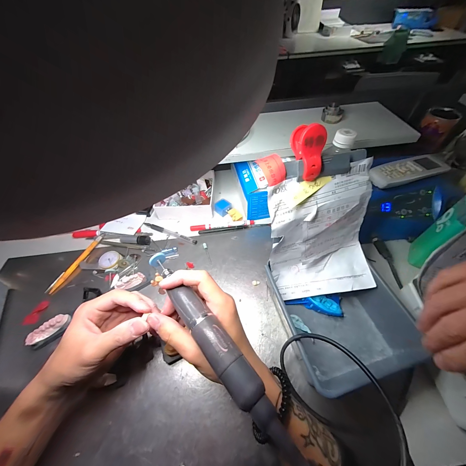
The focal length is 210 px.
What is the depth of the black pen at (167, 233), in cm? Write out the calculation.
Edge pixels: (143, 223), (197, 243)
True span across the line of sight ≈ 12.0 cm
Span in the image = √((197 − 143)² + (243 − 223)²) = 58 px
Depth = focal length × true span / span in the image = 210 × 12.0 / 58 = 43.4 cm
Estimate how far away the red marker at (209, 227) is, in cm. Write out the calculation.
Edge pixels: (189, 229), (254, 222)
True span across the line of sight ≈ 14.0 cm
Span in the image = √((254 − 189)² + (229 − 222)²) = 65 px
Depth = focal length × true span / span in the image = 210 × 14.0 / 65 = 45.2 cm
